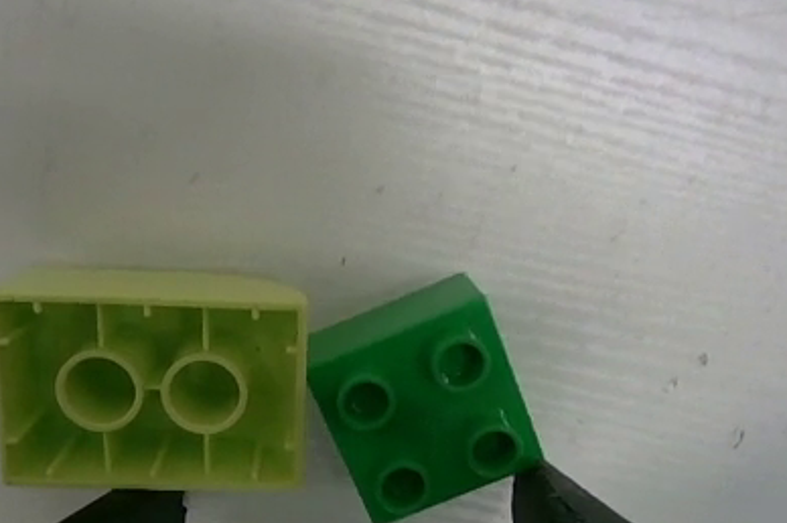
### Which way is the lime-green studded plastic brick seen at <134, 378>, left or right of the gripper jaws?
Left.

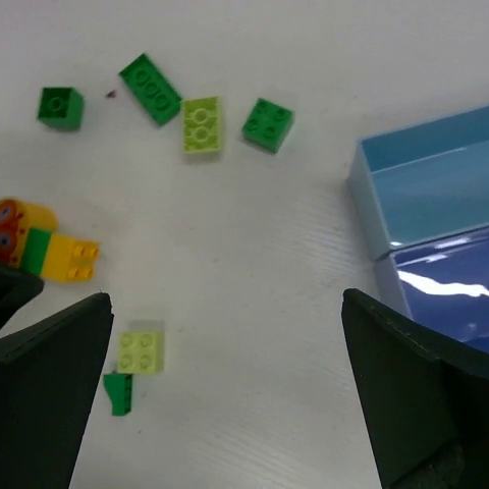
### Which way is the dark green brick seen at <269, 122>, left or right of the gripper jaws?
Right.

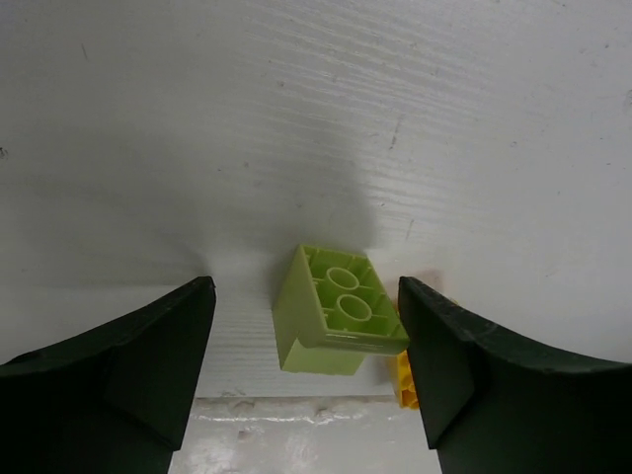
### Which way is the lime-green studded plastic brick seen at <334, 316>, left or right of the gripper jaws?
Right.

